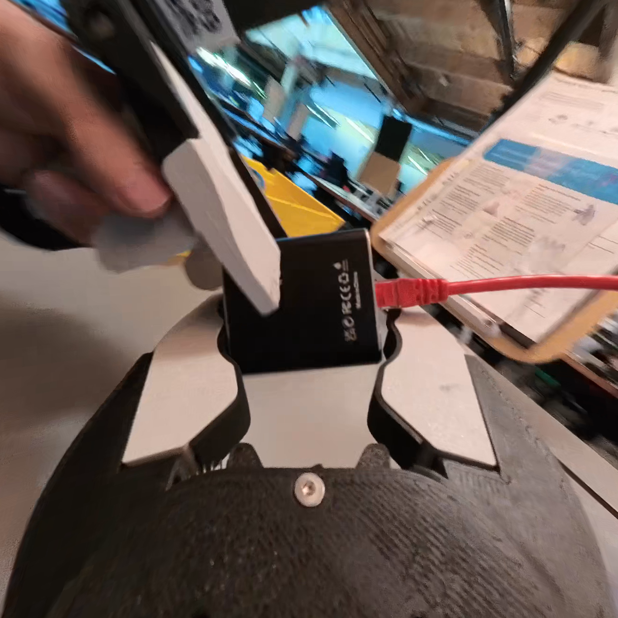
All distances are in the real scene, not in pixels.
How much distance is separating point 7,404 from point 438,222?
53.0 cm

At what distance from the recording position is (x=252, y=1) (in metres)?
0.121

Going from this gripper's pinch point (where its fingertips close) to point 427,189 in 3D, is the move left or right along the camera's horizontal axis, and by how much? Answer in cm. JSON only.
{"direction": "right", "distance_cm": 22.0}

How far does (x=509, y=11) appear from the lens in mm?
2860

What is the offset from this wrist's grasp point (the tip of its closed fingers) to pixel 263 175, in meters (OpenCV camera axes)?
(-0.093, -0.266, 0.387)

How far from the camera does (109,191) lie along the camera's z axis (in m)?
0.082

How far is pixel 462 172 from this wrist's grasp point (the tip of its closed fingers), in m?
0.481

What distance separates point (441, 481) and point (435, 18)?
6.111 meters

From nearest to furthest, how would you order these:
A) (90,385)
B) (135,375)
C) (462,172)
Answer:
(135,375) → (90,385) → (462,172)

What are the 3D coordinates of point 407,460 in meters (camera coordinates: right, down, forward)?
(0.026, 0.040, 0.068)

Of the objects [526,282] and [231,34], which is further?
[231,34]

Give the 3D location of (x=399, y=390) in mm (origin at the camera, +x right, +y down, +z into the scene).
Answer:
(26, 24, 74)

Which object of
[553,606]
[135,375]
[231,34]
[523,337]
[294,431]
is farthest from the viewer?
[523,337]

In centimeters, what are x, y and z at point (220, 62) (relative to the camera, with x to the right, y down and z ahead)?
(-152.0, -426.0, 447.7)

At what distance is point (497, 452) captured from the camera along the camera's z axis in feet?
0.198

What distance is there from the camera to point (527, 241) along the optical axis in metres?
0.380

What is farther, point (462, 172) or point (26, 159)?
point (462, 172)

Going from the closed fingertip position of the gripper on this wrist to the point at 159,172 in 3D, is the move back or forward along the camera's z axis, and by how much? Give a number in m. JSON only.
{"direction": "back", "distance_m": 0.060}

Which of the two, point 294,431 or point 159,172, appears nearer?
point 159,172

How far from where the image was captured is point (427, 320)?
104 mm

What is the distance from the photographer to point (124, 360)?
0.181m

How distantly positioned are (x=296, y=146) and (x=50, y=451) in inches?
161.79

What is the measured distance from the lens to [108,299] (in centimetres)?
21.5

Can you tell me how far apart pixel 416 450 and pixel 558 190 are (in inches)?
20.44

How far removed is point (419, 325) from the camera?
0.100m

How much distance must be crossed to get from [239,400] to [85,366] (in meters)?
0.154

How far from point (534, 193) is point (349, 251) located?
47.8 centimetres
